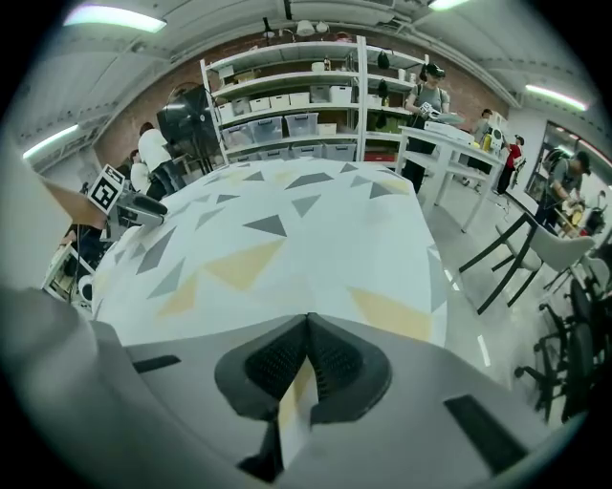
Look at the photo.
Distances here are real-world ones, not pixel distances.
distance from the spot at (285, 116) to the spot at (385, 155) is roughly 170 centimetres
Looking at the spot at (285, 116) and the spot at (194, 173), the one further back is the spot at (194, 173).
The estimated distance from the spot at (232, 149) to the spot at (228, 144) is 12 centimetres.
Measured from the camera, the spot at (228, 144) is 171 centimetres away.
The distance of the spot at (413, 150) from the spot at (289, 137) is about 157 centimetres.
